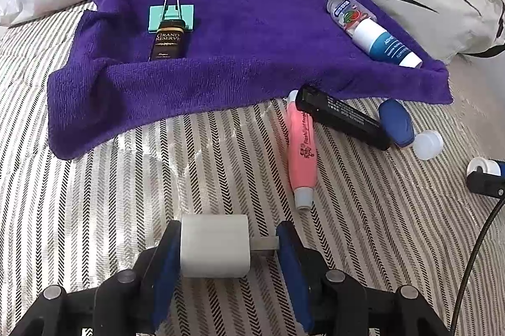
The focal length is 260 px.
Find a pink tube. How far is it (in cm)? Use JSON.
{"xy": [301, 152], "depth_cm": 14.6}
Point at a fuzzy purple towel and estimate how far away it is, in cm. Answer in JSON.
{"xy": [246, 48], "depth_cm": 20.5}
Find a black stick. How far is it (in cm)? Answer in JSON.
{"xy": [342, 118], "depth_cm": 15.8}
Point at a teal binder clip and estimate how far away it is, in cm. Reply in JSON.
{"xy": [172, 16], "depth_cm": 20.4}
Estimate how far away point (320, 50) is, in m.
0.221
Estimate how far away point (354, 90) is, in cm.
18.4
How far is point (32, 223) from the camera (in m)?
0.114
